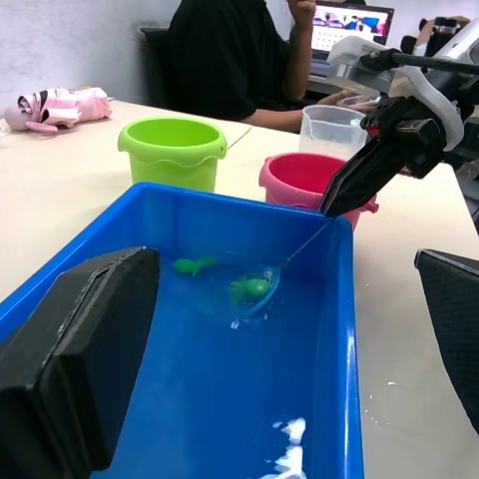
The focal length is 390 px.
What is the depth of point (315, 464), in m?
0.208
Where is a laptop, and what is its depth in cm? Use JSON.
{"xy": [372, 25], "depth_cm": 131.3}
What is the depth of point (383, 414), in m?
0.259
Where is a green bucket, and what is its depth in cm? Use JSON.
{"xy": [177, 152], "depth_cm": 38.2}
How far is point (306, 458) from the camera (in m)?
0.218
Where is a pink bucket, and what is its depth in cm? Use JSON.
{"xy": [285, 187], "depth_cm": 32.5}
